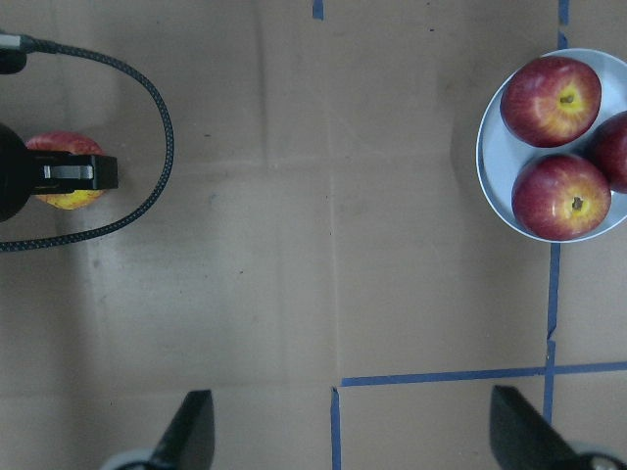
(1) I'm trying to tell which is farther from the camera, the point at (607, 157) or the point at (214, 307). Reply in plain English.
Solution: Probably the point at (214, 307).
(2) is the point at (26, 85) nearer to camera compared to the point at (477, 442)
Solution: Yes.
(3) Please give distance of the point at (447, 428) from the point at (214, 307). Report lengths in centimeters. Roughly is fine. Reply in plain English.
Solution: Best guess: 29 cm.
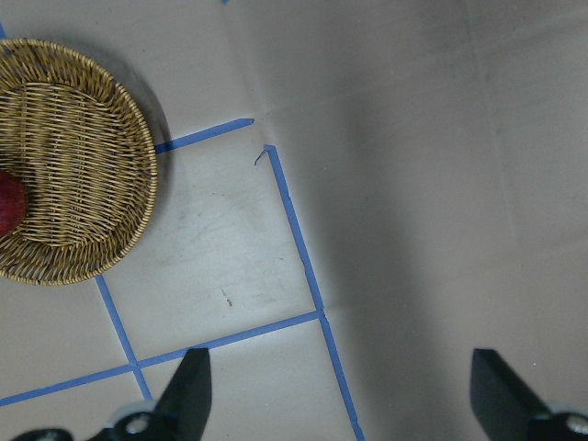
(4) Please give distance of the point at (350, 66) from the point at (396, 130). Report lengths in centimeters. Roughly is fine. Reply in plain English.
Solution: Best guess: 8 cm.
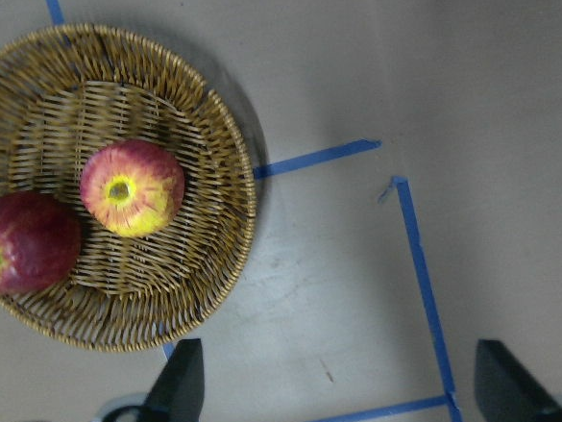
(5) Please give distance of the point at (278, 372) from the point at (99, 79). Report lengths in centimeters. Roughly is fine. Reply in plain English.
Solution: Best guess: 29 cm.
